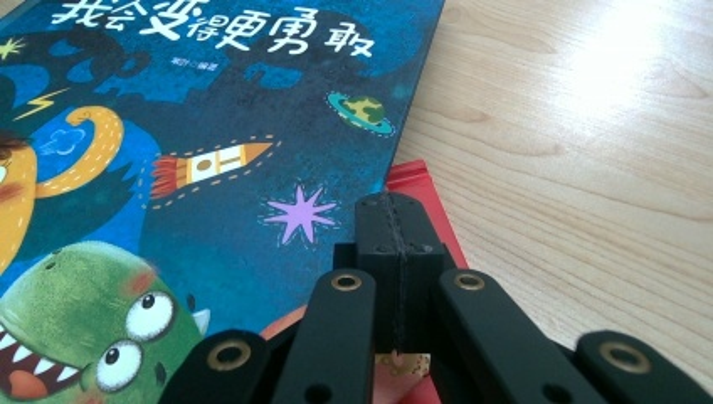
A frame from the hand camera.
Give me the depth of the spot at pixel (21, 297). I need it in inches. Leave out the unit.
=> 3.5
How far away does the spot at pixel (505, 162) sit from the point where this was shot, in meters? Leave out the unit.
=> 0.153
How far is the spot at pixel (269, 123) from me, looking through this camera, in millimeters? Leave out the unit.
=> 138
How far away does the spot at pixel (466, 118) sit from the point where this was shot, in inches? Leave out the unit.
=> 6.5
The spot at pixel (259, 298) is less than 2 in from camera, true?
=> No.
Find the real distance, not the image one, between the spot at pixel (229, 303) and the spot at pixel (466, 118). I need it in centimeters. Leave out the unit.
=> 12.7
